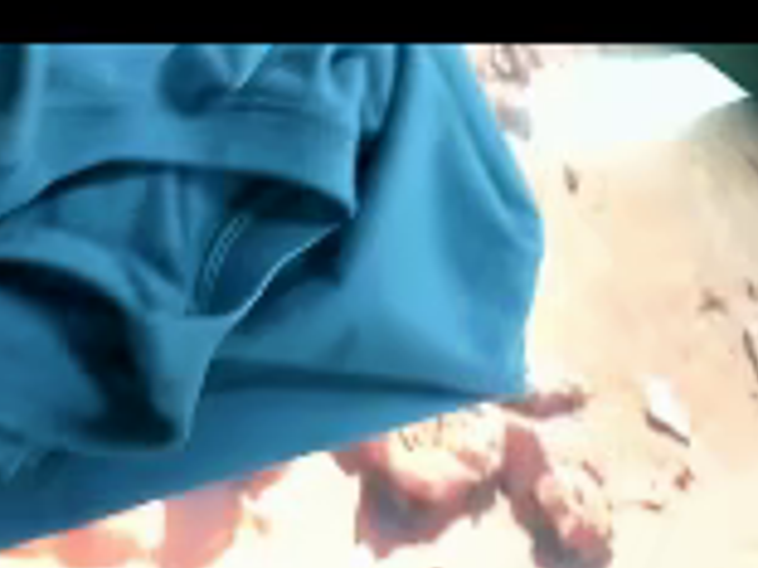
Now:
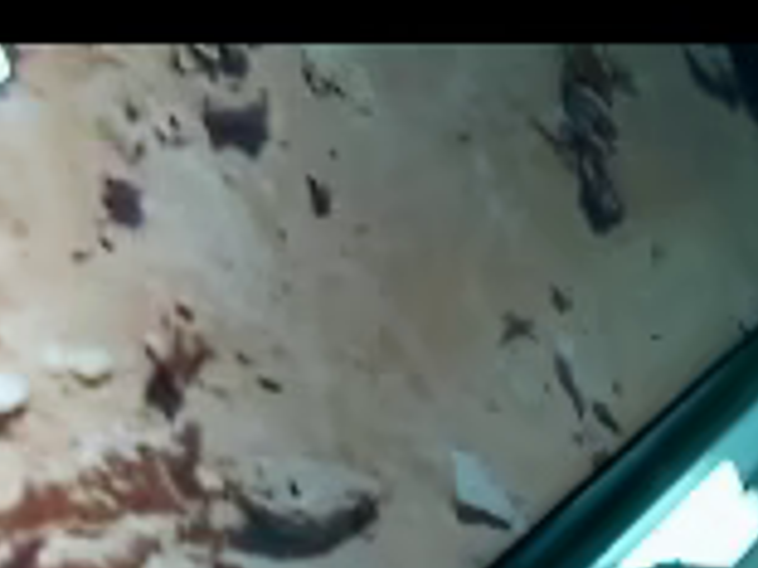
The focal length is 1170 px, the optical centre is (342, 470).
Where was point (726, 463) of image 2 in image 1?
out of view
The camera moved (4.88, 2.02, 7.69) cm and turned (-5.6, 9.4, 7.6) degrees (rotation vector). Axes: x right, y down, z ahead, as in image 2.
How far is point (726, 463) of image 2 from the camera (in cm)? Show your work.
Match in image 1: out of view, so can't triangulate
Estimated depth ≈ 69.9 cm
